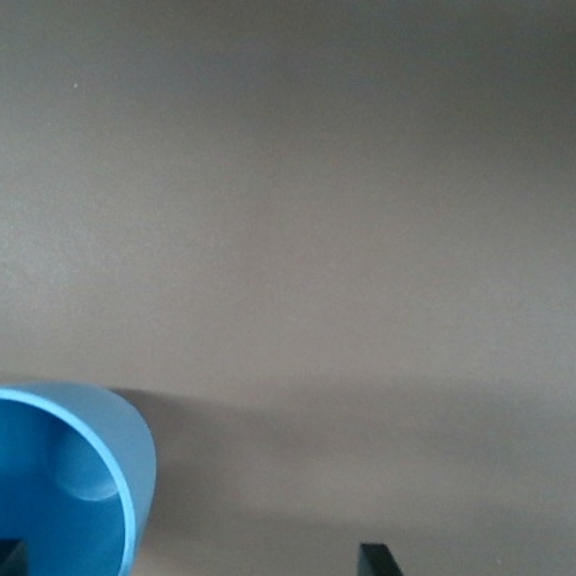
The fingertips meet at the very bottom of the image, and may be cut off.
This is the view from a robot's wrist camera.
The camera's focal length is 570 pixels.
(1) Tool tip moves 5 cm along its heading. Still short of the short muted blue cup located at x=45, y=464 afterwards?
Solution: Yes.
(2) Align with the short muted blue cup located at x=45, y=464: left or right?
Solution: Left.
